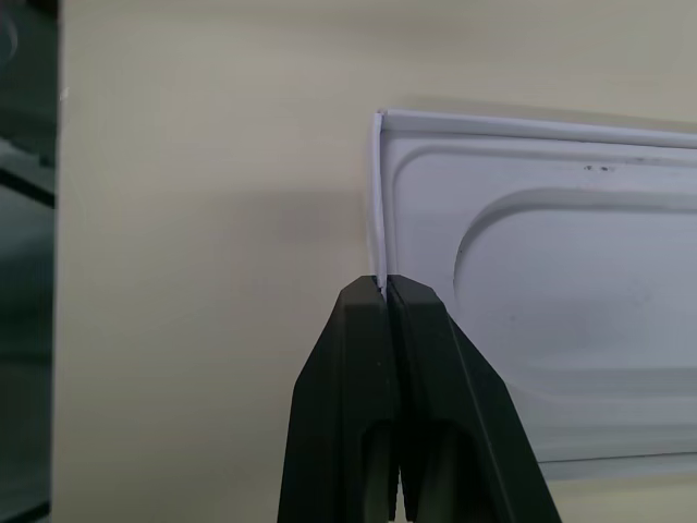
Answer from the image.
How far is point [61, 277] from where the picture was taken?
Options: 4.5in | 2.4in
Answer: 4.5in
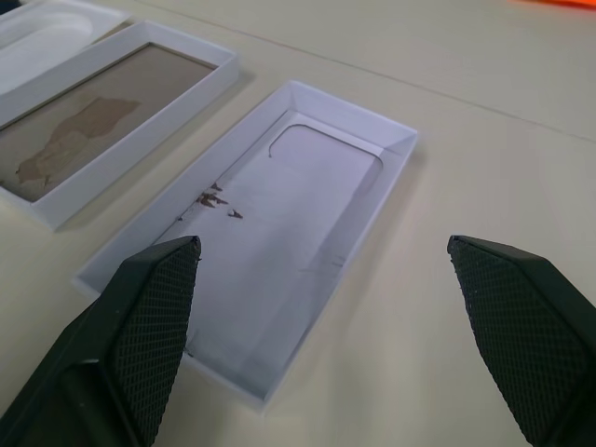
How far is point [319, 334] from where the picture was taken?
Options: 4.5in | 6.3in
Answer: 6.3in
